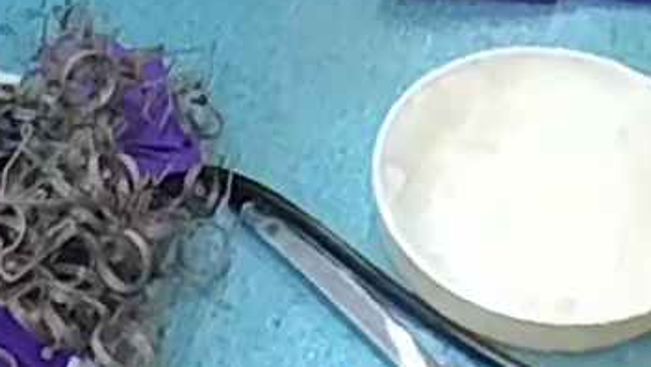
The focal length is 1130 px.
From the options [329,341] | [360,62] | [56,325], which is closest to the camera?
[56,325]

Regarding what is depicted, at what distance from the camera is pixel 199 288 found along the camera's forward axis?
37.0cm

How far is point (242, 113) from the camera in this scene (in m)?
0.415

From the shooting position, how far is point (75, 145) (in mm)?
328

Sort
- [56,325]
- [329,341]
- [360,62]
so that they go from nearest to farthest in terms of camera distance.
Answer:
[56,325] < [329,341] < [360,62]

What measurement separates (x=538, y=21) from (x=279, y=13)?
99mm

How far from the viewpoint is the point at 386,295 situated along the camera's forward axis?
359 millimetres

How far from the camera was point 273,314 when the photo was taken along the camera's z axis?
363mm

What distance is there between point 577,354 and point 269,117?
13.8 centimetres

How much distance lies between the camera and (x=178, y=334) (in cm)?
35.9

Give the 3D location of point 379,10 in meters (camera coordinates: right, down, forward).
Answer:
(0.020, -0.067, 0.440)

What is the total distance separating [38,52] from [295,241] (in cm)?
12.9

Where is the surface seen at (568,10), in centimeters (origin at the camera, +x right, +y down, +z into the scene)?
(9.1, -6.5, 43.6)

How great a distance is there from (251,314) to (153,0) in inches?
5.88

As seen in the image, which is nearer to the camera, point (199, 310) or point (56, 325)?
point (56, 325)

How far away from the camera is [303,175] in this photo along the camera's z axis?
39.7 centimetres

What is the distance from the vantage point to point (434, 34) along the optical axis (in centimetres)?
43.3

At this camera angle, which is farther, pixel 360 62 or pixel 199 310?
pixel 360 62

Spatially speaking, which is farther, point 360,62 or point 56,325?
point 360,62

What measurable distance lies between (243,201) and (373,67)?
77 mm

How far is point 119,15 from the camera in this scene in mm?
446

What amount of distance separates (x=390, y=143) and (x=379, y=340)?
0.218 ft

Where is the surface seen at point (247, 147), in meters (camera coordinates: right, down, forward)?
(-0.028, -0.013, 0.405)
